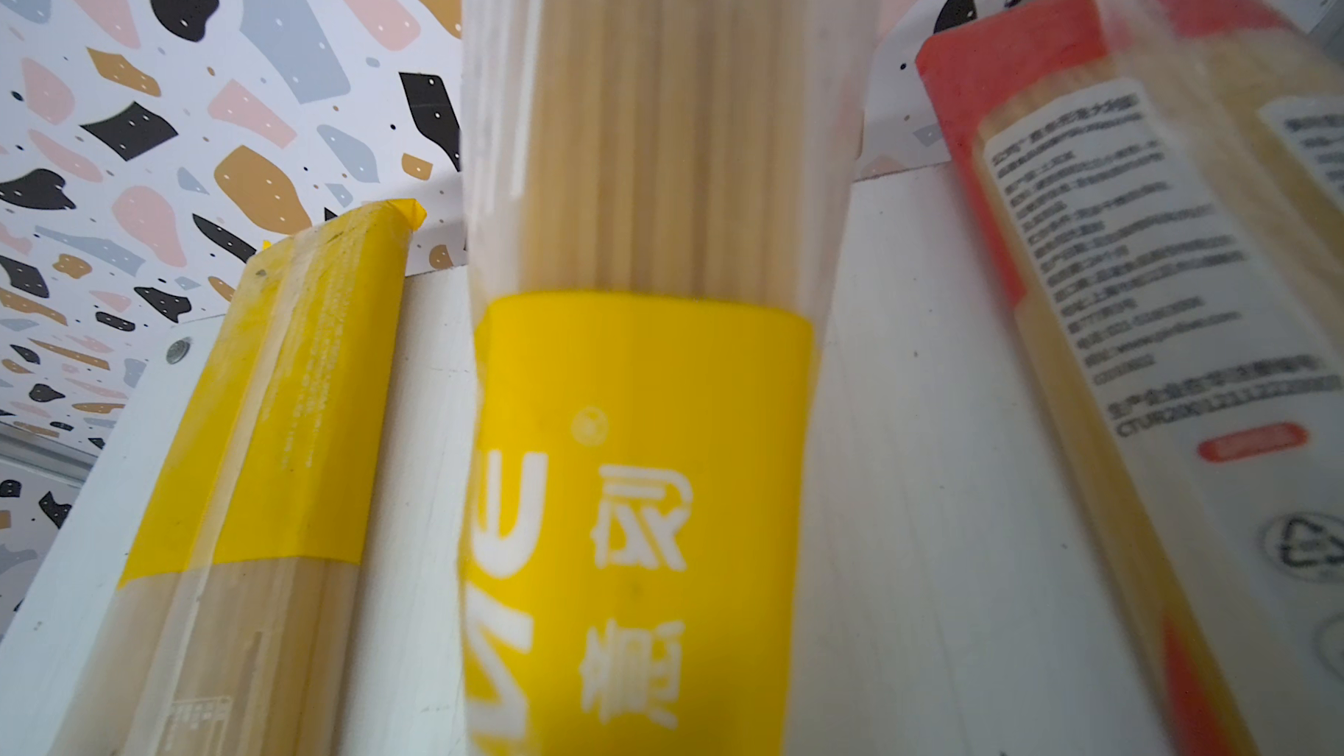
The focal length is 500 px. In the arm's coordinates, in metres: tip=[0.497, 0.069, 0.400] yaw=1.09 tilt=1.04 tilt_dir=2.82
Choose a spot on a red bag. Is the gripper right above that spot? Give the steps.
Red bag: pixel (1123, 352)
Spot straight below the gripper: (663, 717)
Error right in the image ≈ 0.111 m
Error up in the image ≈ 0.062 m
Image right, in the arm's axes = (cos(yaw), sin(yaw)) = (cos(1.09), sin(1.09)) = (0.462, 0.887)
Image up, in the arm's axes = (-sin(yaw), cos(yaw)) = (-0.887, 0.462)
Move = error right * image right + error up * image up = 0.111 * (0.462, 0.887) + 0.062 * (-0.887, 0.462) = (-0.004, 0.127) m
Target = tip + move = (0.497, 0.069) + (-0.004, 0.127) = (0.493, 0.196) m
Distance to move = sqrt((-0.004)^2 + 0.127^2) = 0.127 m
Lined up (within 0.02 m)? 0.127 >= 0.02, so no
